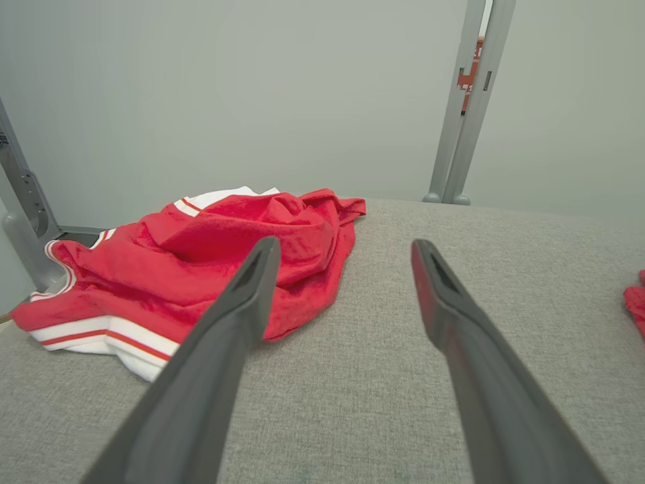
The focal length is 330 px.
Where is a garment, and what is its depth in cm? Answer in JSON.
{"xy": [157, 267], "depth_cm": 24.8}
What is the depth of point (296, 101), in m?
0.65
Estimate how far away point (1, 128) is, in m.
0.71
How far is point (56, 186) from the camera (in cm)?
78.7
